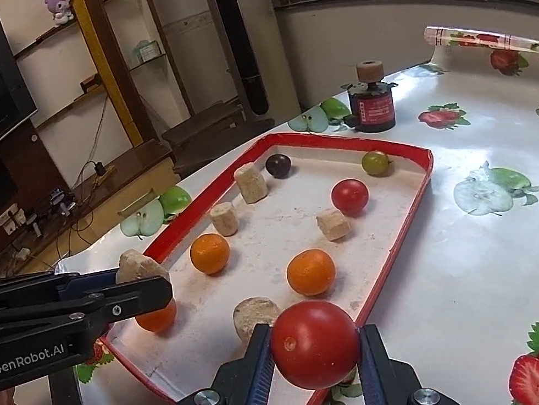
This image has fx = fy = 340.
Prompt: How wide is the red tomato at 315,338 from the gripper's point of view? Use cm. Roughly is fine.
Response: 3 centimetres

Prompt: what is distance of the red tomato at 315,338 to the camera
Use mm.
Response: 102 millimetres

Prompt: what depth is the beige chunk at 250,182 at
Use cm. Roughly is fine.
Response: 34 centimetres

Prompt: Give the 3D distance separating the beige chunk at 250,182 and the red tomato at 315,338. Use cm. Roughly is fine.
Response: 26 centimetres

